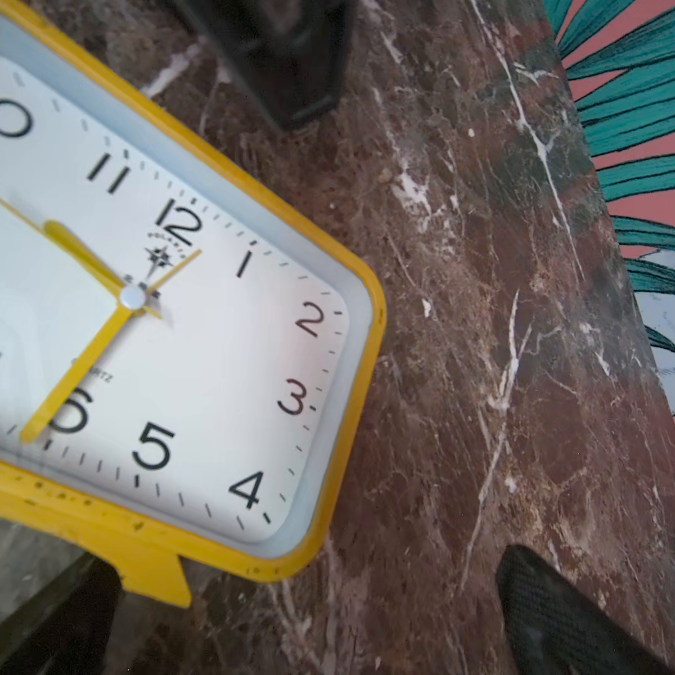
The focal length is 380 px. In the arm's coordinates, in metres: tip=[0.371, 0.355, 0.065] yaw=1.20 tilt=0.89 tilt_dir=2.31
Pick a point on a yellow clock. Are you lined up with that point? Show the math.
Yellow clock: at (76, 338)
Spot straight below the gripper: (251, 539)
Error right in the picture ≈ -0.061 m
Error up in the picture ≈ 0.057 m
Picture right, in the arm's axes = (cos(yaw), sin(yaw)) = (cos(1.20), sin(1.20)) = (0.362, 0.932)
Picture up, in the arm's axes = (-sin(yaw), cos(yaw)) = (-0.932, 0.362)
Move = error right · picture right + error up · picture up = -0.061 · (0.362, 0.932) + 0.057 · (-0.932, 0.362) = (-0.075, -0.036) m
New position = tip + move = (0.371, 0.355) + (-0.075, -0.036) = (0.296, 0.319) m
Length of the move = √((-0.075)² + (-0.036)²) = 0.083 m
Lined up (within 0.02 m)? 0.083 ≥ 0.02, so no
